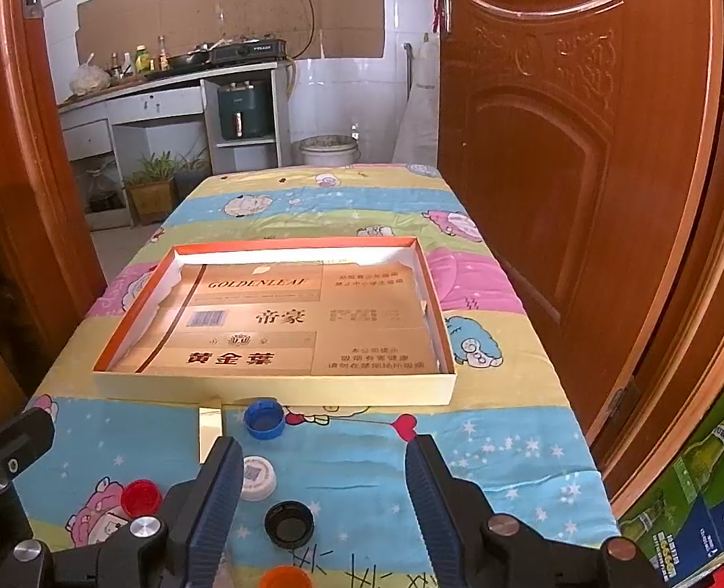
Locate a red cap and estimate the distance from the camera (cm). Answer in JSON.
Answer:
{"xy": [143, 497], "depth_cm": 23.0}

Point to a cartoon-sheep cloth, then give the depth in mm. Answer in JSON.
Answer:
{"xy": [501, 462], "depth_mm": 272}

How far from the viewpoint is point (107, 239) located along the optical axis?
186.9cm

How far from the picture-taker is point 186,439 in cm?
28.3

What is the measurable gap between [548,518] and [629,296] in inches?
20.42

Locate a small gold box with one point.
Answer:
(211, 426)

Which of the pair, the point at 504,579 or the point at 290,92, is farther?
the point at 290,92

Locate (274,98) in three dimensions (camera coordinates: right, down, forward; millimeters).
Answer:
(-380, -904, 1721)

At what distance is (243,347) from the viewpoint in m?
0.362

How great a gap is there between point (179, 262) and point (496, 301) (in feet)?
1.258

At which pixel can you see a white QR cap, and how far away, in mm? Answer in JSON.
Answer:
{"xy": [259, 478], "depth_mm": 246}

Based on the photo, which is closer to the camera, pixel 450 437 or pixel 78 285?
pixel 450 437

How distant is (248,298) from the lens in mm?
436

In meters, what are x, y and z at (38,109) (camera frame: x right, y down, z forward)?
(-0.343, -0.217, 0.316)

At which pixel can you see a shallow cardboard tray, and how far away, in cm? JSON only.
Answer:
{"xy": [278, 391], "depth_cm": 30.3}

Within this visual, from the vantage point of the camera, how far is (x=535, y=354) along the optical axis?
370 millimetres

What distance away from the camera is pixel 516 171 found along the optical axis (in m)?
0.873

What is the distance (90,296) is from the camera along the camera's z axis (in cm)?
44.5

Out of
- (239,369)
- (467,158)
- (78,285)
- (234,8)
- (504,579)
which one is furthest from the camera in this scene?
(234,8)

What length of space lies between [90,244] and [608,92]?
816 mm

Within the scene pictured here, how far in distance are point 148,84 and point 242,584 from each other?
197.9cm

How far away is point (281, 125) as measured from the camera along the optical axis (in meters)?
1.872

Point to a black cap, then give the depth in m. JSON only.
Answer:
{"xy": [290, 522], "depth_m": 0.229}
